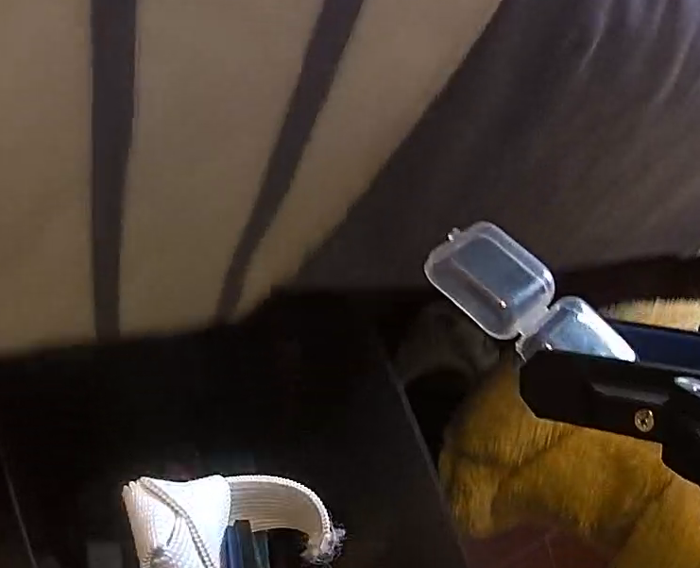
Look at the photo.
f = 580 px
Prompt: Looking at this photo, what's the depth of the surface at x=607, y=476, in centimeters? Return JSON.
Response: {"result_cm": 32.6}

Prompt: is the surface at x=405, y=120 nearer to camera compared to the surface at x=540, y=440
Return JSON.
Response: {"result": true}

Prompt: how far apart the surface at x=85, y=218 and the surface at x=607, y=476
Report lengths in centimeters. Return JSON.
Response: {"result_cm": 32.4}

